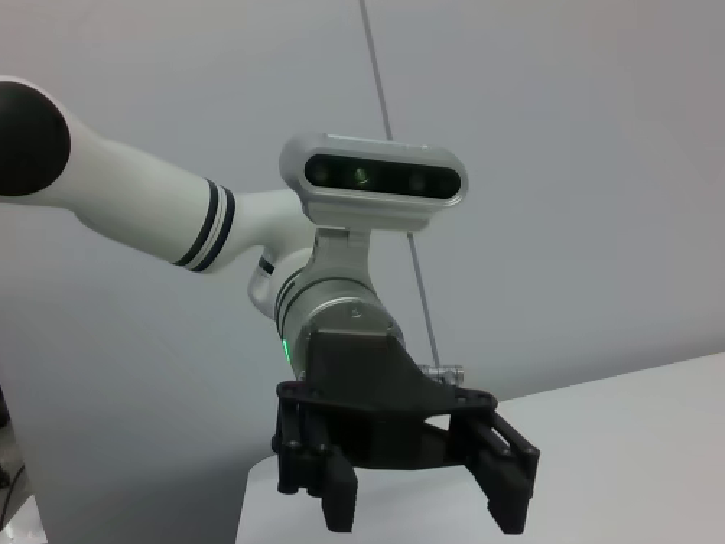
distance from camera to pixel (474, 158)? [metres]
Around 0.825m.
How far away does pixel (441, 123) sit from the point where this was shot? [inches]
I'd say 32.1in.
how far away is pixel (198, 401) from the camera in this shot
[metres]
It's about 0.857m away.
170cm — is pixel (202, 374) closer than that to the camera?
Yes
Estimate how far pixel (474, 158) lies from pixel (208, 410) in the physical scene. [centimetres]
Approximately 35.6cm.
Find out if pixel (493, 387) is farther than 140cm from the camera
No
